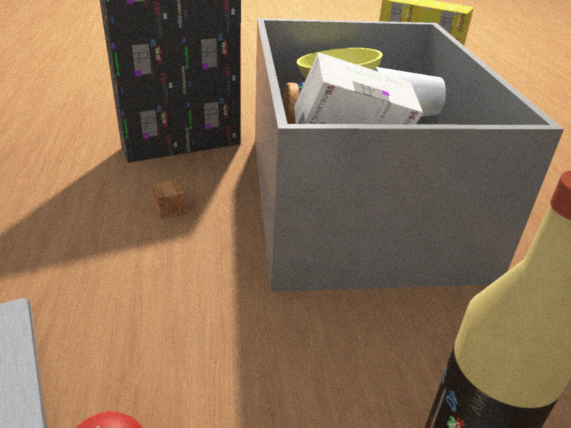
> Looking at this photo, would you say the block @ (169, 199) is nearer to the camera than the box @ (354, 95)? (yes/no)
No
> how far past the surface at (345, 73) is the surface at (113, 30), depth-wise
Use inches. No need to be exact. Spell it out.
Seven inches
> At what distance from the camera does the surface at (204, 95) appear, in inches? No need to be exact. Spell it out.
Thirty-four inches
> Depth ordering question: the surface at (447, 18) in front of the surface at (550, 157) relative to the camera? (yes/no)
No
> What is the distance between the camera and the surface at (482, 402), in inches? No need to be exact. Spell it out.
Fourteen inches
